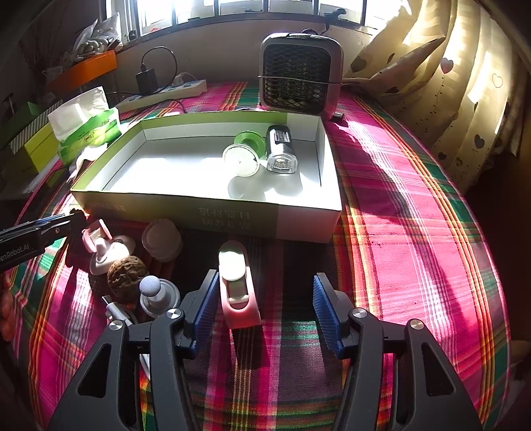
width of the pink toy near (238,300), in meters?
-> 0.017 m.
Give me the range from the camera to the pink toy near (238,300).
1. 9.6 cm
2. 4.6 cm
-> 1
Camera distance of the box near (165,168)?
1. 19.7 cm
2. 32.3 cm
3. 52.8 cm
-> 1
